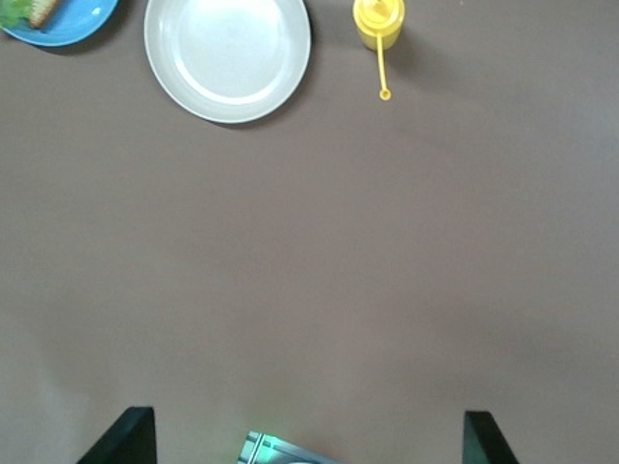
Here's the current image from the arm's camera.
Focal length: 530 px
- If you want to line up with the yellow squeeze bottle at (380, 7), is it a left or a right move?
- The answer is right.
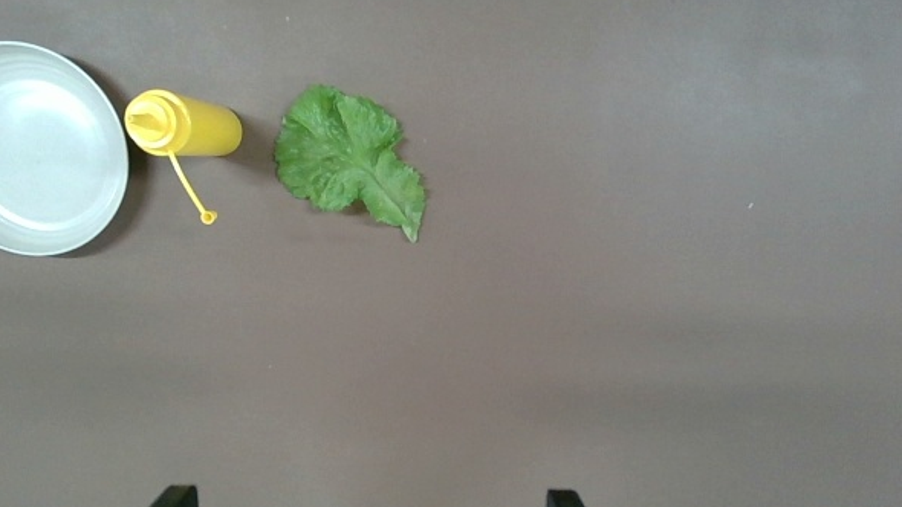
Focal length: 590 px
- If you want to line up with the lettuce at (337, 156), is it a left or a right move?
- The answer is left.
